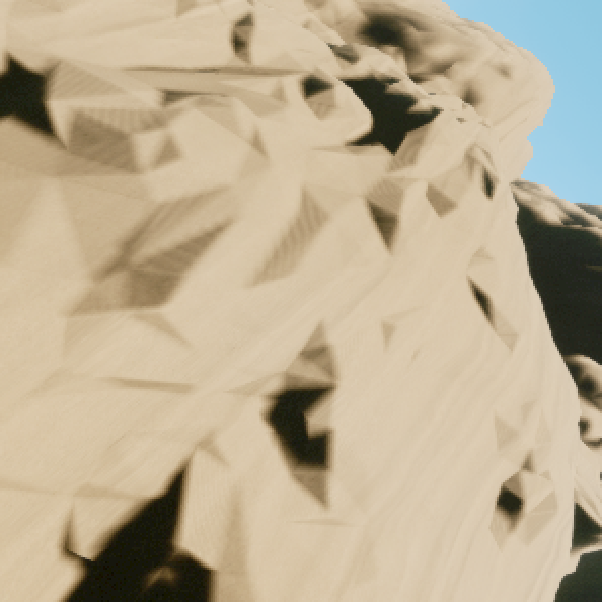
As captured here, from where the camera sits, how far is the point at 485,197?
13.5m

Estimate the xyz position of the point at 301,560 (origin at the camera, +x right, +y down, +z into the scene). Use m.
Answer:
(0.07, 3.76, 10.02)

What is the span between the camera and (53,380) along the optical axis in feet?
25.4

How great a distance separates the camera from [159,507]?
9.53 meters

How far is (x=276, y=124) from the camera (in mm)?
11140

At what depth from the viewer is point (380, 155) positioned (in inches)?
496

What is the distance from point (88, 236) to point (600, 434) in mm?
22820

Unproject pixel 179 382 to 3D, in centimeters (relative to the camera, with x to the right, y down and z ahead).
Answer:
(-149, 99, 871)

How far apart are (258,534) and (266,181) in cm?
517

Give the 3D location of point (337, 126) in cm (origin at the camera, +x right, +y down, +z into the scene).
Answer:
(78, -358, 1292)

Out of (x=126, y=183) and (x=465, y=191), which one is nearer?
(x=126, y=183)

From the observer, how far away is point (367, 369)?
34.0 feet

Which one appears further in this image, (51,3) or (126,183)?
(51,3)

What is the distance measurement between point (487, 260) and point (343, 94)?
4680mm

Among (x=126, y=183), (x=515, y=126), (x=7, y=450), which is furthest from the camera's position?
(x=515, y=126)

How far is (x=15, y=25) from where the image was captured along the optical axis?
33.2 feet

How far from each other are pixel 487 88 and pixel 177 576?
56.8ft

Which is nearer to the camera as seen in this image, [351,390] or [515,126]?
[351,390]

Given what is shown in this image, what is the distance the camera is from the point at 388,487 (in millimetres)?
10898

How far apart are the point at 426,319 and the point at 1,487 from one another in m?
6.50

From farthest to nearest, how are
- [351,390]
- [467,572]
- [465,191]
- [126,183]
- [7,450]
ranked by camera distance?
1. [465,191]
2. [467,572]
3. [351,390]
4. [126,183]
5. [7,450]

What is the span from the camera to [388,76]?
16710 mm

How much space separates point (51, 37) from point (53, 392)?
5811 mm
